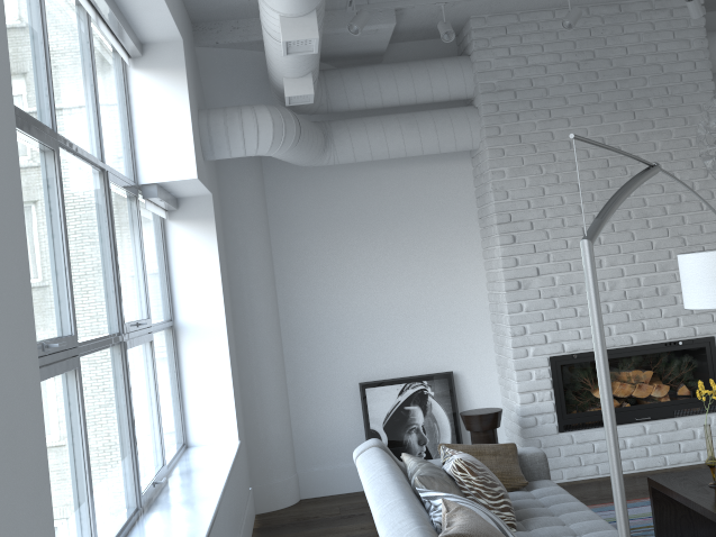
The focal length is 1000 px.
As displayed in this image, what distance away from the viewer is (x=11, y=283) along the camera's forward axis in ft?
5.47

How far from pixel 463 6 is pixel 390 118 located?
0.92 m

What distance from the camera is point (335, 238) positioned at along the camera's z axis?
728cm

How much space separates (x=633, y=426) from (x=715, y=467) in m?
2.29

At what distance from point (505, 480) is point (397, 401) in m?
2.35

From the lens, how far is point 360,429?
23.8 feet

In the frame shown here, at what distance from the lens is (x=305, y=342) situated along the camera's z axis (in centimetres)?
725

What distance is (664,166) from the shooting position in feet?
22.4

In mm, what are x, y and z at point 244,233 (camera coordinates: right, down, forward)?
(-795, -250, 6989)

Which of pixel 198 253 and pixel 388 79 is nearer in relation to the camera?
pixel 198 253

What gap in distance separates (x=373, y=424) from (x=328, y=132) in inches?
82.8

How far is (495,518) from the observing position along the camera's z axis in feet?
12.2

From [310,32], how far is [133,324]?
1.61m

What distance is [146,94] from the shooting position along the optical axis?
5407 mm

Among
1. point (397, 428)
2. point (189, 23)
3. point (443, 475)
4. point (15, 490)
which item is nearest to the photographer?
point (15, 490)

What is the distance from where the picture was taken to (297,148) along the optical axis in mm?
6224

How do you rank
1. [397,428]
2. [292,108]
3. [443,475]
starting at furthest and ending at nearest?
[397,428], [292,108], [443,475]

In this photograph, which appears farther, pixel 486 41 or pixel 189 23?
pixel 486 41

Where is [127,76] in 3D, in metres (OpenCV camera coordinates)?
(-1.26, -1.05, 5.40)

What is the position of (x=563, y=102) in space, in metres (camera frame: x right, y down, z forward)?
(1.42, -1.14, 6.80)

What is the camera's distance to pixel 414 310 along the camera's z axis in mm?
7306

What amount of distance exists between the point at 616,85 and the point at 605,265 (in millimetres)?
1250

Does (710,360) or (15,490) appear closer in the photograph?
(15,490)
